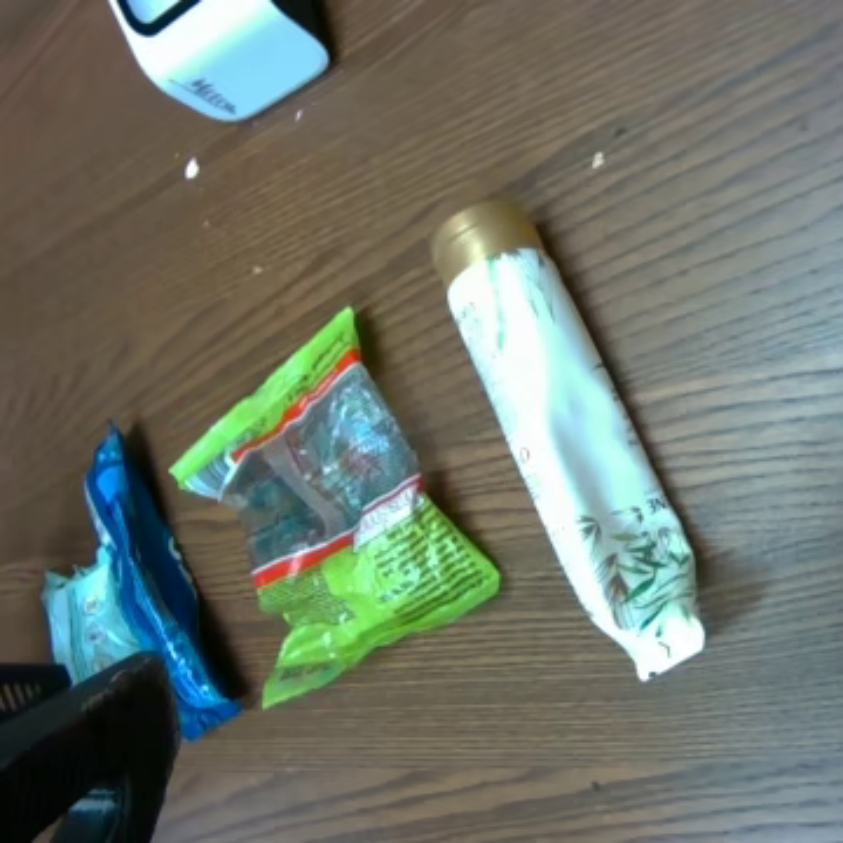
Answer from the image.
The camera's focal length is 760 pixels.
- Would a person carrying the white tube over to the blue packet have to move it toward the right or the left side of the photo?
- Left.
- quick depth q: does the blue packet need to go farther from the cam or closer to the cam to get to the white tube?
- Closer.
